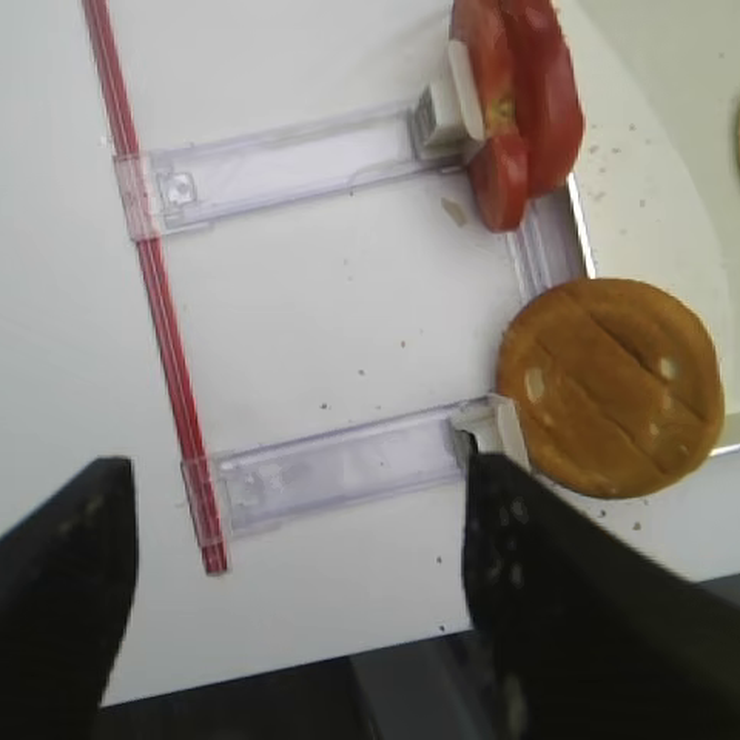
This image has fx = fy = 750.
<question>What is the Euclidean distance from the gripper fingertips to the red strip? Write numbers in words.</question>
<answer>Two hundred twenty-eight millimetres</answer>
